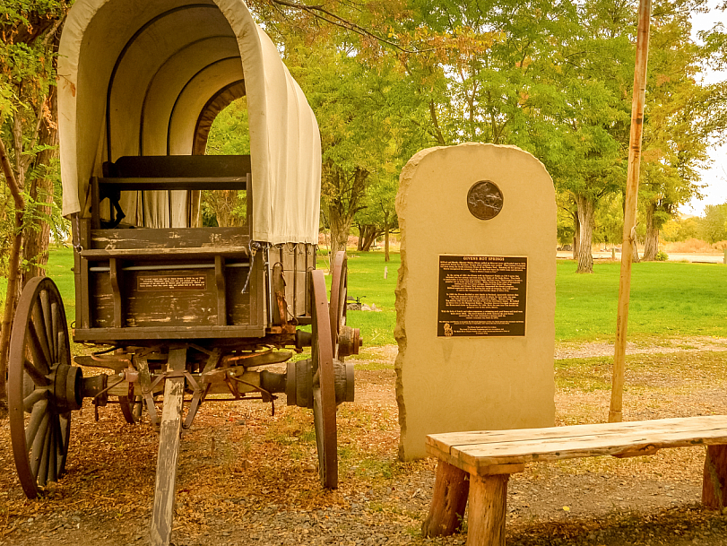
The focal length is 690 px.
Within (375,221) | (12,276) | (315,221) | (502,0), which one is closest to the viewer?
(12,276)

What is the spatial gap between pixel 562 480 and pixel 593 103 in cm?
1536

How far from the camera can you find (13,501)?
4618mm

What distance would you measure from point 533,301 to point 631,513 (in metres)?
1.87

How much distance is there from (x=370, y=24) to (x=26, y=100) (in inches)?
242

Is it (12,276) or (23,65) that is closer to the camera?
(23,65)

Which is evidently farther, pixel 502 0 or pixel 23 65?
pixel 502 0

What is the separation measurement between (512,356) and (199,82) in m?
3.95

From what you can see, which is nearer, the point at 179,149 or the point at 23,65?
the point at 23,65

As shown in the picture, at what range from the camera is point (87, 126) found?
485 cm

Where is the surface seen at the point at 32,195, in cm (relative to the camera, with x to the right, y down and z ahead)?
(-343, -81, 705)

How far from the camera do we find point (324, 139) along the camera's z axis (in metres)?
23.9

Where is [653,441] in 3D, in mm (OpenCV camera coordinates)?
(1612, 938, 3979)

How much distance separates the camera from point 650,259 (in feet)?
168

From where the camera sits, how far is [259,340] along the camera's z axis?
16.9ft

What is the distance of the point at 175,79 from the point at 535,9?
13.3 metres

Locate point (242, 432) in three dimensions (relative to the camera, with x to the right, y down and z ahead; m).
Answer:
(-1.12, 1.47, 6.44)

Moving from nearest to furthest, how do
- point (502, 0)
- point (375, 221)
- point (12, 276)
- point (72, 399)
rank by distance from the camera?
1. point (72, 399)
2. point (12, 276)
3. point (502, 0)
4. point (375, 221)

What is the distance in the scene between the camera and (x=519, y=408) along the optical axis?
19.3ft

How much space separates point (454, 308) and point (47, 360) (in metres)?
3.12

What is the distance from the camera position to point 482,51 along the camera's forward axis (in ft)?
50.9

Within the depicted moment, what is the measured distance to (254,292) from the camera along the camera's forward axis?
15.1 feet

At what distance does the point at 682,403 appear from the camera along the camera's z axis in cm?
778
